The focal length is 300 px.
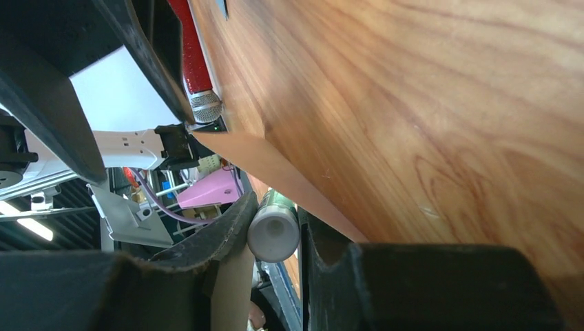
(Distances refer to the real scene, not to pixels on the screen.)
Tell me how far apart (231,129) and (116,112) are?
0.522 metres

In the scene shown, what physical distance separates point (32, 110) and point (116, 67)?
2.454ft

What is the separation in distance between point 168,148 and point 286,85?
1.563 feet

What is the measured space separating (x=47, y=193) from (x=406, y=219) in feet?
3.721

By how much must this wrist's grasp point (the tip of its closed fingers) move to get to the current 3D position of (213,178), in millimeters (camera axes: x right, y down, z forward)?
(-254, 31, 865)

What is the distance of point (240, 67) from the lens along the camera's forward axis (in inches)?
8.90

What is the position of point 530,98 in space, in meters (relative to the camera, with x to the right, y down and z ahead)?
(0.032, -0.009, 0.039)

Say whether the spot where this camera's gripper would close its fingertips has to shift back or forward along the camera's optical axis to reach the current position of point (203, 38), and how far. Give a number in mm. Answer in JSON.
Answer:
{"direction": "forward", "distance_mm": 268}

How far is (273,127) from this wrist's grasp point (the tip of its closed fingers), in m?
0.057

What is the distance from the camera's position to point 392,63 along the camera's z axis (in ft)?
0.202

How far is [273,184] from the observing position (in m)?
0.137

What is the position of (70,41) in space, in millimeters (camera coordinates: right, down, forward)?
(-111, -62, 149)

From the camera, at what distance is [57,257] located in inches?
1.32

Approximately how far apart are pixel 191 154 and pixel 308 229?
53.1 cm

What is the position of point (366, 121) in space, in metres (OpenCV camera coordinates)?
(0.021, -0.012, 0.080)

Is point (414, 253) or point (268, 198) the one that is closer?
point (414, 253)

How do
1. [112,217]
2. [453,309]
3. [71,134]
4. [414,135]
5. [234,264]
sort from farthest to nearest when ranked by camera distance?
[112,217] > [71,134] > [234,264] > [414,135] > [453,309]

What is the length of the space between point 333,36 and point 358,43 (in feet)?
0.040

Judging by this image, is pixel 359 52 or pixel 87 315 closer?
pixel 87 315

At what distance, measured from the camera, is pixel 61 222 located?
3464 millimetres

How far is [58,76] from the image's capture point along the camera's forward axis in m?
0.149

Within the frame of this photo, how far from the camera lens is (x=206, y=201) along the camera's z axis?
1.007 meters

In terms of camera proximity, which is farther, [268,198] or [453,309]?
[268,198]

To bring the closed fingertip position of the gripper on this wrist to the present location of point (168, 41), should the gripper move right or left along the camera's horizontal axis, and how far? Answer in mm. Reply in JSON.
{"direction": "left", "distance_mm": 58}

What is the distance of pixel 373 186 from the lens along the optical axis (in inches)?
3.48

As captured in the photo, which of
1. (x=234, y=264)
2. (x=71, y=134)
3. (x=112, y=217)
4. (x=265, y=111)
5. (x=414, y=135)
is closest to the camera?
(x=414, y=135)

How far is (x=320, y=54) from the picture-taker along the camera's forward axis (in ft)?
0.302
